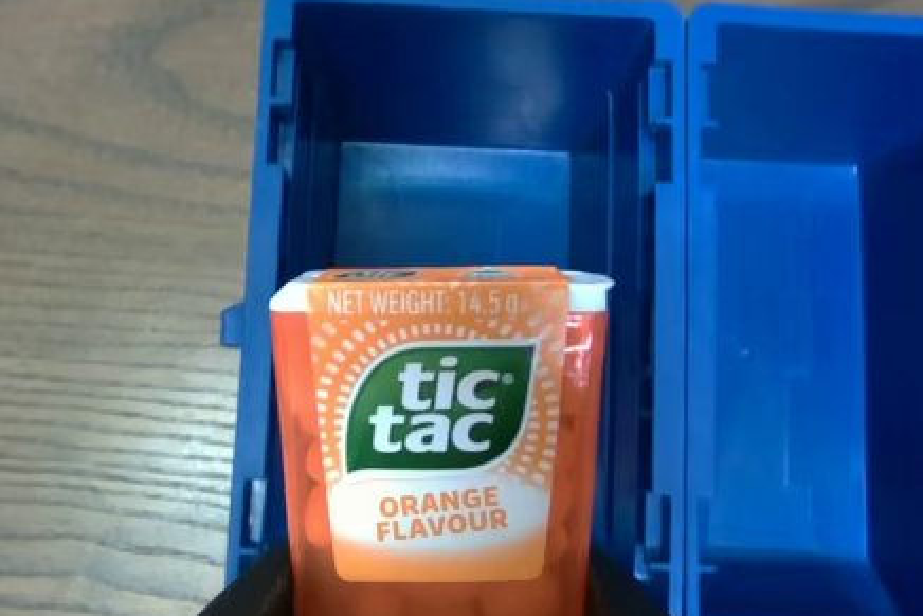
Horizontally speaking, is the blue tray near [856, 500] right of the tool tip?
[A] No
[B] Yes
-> B
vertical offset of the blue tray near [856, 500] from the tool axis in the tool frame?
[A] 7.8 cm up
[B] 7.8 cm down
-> B
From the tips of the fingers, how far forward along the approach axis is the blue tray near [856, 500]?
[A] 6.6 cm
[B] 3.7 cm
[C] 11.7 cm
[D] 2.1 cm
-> C
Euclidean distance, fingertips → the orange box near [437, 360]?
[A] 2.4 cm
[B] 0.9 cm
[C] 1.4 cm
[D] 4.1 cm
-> D
